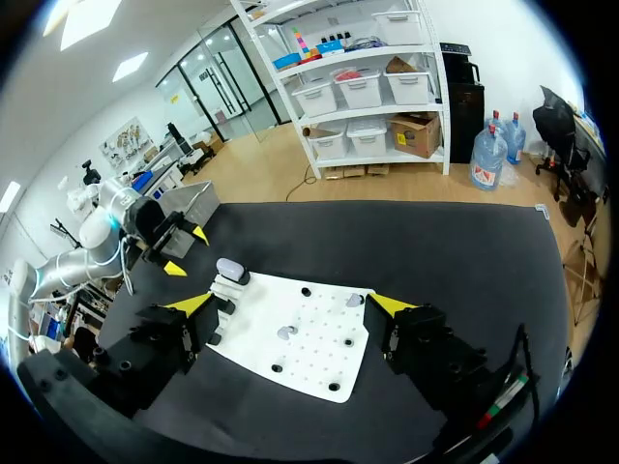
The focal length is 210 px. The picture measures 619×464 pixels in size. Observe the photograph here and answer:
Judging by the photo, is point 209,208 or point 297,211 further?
point 209,208

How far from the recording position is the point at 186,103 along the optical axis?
11.178 feet

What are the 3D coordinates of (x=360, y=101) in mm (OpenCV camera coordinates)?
(421, -832, 1141)

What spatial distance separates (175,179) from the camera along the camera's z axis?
1675 mm

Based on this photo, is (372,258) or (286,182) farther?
(286,182)

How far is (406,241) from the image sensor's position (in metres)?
0.29

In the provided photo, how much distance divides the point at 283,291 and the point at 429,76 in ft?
5.81

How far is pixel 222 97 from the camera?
320.6 cm

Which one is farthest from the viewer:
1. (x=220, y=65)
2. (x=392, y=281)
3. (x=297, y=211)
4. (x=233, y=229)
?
(x=220, y=65)

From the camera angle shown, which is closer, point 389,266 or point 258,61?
point 389,266

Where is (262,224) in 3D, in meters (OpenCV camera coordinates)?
(-0.077, -0.001, 0.452)

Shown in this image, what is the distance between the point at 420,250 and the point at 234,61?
12.724 feet

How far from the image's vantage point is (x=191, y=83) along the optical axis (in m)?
3.02

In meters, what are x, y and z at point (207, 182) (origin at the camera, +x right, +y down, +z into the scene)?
(-0.268, -0.129, 0.562)

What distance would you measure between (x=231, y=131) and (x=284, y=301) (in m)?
4.28

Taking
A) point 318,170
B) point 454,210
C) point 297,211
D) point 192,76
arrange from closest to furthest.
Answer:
1. point 454,210
2. point 297,211
3. point 318,170
4. point 192,76

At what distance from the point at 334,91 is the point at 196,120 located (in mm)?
3756

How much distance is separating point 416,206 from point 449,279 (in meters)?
0.15

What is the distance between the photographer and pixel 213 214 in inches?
22.50

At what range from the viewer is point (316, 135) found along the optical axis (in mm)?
1503

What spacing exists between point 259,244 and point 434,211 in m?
0.34

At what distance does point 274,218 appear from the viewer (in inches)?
17.70

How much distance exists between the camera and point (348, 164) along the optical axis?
1609 mm
